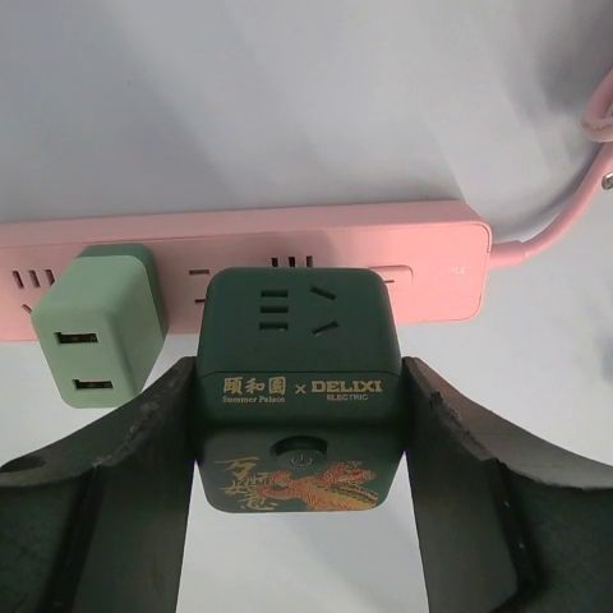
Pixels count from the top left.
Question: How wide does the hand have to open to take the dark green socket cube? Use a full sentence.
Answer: The real width of the dark green socket cube is roughly 2.0 inches.

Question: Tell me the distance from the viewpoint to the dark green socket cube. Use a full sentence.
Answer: The range from the camera to the dark green socket cube is 4.7 inches.

